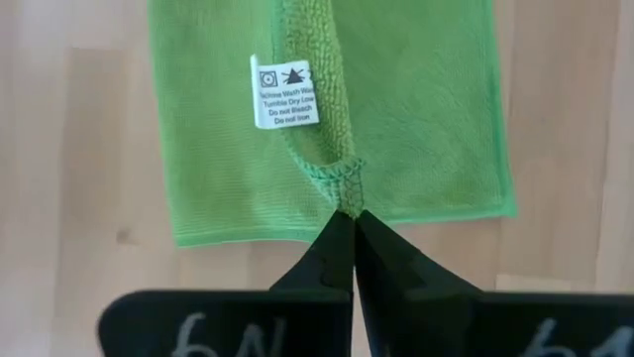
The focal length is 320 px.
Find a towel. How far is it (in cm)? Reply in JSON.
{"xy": [399, 157], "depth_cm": 18.1}
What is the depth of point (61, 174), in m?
0.22
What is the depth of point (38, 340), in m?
0.22
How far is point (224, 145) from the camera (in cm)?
19.7
